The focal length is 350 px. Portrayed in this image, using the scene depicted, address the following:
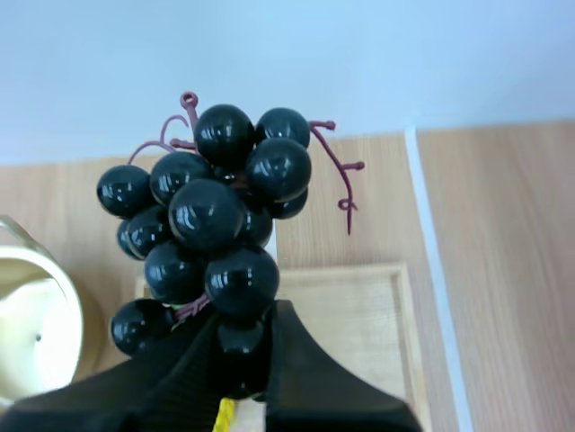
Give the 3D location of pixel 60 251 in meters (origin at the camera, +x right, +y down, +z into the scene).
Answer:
(-0.262, 0.037, 0.395)

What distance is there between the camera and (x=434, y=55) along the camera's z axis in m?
0.279

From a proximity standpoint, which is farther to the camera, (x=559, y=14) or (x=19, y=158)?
(x=19, y=158)

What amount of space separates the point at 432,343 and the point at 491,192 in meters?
0.178

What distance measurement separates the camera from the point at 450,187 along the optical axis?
389mm

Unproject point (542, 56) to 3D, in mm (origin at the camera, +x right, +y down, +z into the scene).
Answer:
(210, -135, 289)

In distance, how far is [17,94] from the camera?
29.1 centimetres

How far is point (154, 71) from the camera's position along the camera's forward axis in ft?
0.909

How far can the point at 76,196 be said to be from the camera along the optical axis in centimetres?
41.6

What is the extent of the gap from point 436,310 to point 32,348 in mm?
369

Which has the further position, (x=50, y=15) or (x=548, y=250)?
(x=548, y=250)

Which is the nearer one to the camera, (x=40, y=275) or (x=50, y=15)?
(x=50, y=15)

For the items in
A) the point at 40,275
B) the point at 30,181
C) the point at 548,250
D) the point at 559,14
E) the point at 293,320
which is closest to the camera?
the point at 293,320

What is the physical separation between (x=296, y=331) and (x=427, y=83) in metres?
0.293

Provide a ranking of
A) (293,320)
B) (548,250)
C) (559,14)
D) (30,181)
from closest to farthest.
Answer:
1. (293,320)
2. (559,14)
3. (548,250)
4. (30,181)

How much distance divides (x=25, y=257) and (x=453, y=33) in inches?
15.91

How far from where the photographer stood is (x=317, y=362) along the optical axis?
2.88 inches

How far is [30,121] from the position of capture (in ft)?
1.078

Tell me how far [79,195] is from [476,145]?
472 mm

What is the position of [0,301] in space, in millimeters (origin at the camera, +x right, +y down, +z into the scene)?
(-258, 73, 308)

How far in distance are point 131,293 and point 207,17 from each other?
28.3 centimetres

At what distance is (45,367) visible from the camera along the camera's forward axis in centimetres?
28.7

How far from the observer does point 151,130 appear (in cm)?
36.0
